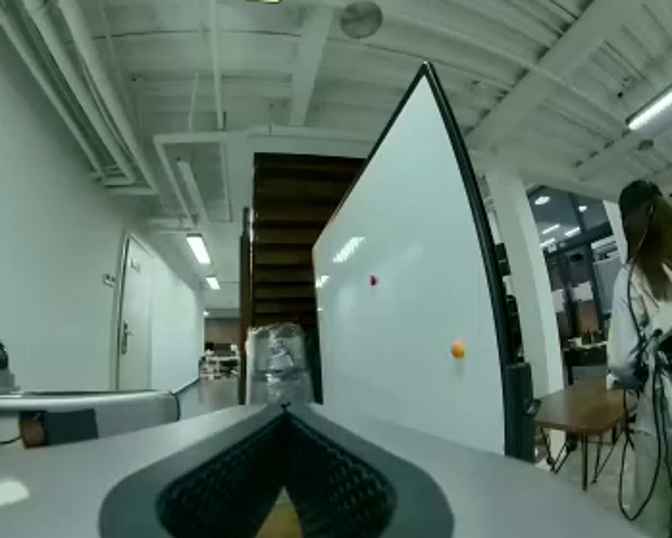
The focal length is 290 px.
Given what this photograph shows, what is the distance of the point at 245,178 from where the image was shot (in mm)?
2440

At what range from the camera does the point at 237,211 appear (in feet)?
9.950

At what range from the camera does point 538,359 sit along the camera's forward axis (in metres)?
2.224

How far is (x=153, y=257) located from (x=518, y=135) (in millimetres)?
4385

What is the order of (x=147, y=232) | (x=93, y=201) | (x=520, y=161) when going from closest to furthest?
(x=93, y=201) → (x=520, y=161) → (x=147, y=232)

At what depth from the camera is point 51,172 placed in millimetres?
1264

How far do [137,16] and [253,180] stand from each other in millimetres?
1555

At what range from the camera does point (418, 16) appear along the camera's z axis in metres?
1.372

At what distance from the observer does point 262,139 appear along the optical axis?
1937mm

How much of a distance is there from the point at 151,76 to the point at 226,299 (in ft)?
11.018

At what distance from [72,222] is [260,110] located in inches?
65.15

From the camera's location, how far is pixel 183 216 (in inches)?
120.09

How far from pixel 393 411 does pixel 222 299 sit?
156.68 inches

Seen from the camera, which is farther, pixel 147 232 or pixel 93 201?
pixel 147 232

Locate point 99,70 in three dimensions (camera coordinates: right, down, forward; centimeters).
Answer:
(-118.5, -104.4, 100.4)

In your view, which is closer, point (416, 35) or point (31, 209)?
point (31, 209)

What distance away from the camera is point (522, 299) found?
7.873ft

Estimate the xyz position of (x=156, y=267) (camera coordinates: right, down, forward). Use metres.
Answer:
(-2.384, -0.015, 3.414)

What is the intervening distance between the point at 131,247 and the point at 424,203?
10.124ft

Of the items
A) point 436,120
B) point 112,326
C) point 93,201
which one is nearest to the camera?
point 436,120

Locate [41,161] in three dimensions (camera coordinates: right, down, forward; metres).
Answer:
(-1.770, -0.667, 1.154)

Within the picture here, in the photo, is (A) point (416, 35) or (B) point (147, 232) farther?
(B) point (147, 232)

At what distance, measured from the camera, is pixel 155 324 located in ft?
11.032
